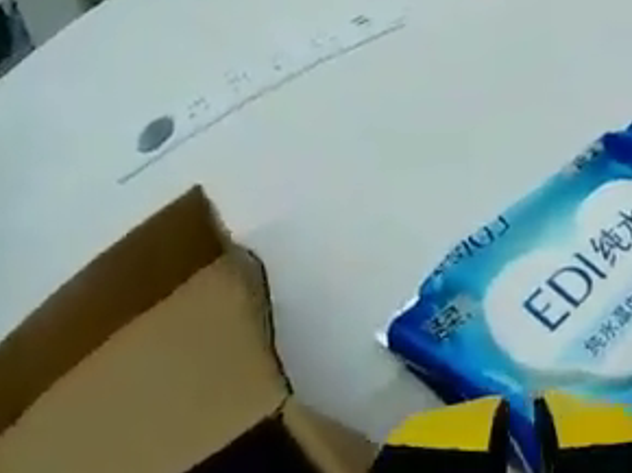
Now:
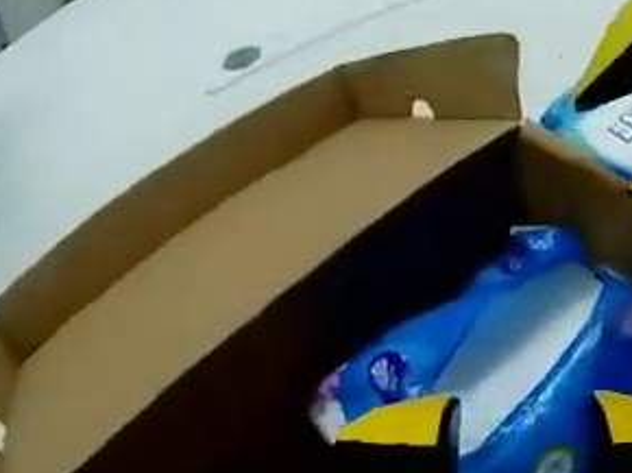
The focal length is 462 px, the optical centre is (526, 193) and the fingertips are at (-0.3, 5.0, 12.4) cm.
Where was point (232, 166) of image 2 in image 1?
[105, 307]
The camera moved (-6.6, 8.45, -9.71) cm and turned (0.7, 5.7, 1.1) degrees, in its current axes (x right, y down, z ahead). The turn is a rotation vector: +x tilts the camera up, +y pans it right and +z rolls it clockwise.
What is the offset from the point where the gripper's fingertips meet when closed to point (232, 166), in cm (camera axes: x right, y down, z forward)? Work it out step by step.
Match in image 1: (105, 307)
Lens distortion: too large to triangulate
Depth by eye ≈ 23.2 cm
Right of the camera ≈ -17.3 cm
Down from the camera ≈ -1.5 cm
Offset = (right, down, depth) - fingertips = (-17.3, -1.5, 23.2) - (-0.3, 5.0, 12.4) = (-17.0, -6.5, 10.8) cm
Would the fingertips close on that exact spot? no
